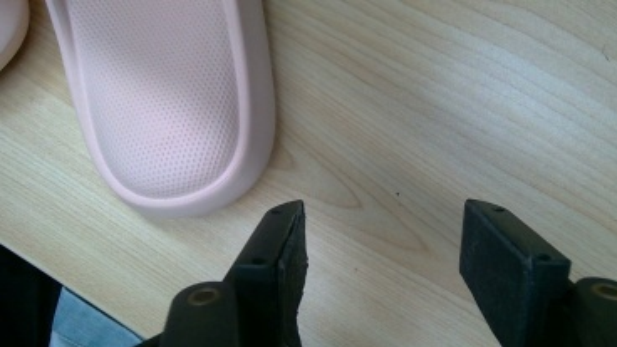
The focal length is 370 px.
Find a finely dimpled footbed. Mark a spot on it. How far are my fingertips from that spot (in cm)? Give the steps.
Where the fingertips would meet: at (383, 222), depth ≈ 11.2 cm
Finely dimpled footbed: at (150, 56), depth ≈ 15.8 cm
Ahead = object depth - fingertip depth = 15.8 - 11.2 = 4.6 cm
Right of the fingertips ≈ -9.8 cm
Down from the fingertips ≈ -7.0 cm
Total distance = √(ahead² + right² + down²) = √(4.6² + (-9.8)² + (-7.0)²) = 12.9 cm
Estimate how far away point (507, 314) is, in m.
0.079
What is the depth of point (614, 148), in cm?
17.9
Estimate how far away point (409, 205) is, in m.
0.183
